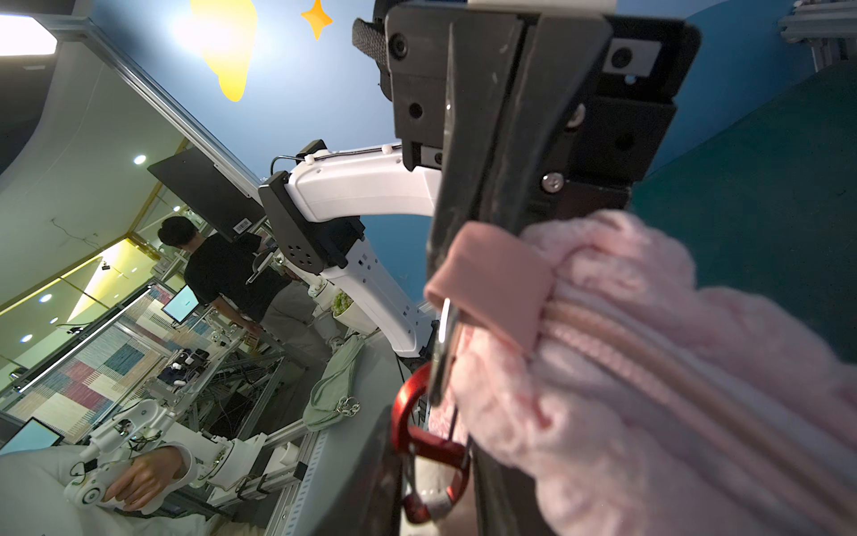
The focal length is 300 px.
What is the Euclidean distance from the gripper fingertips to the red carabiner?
approx. 2 cm
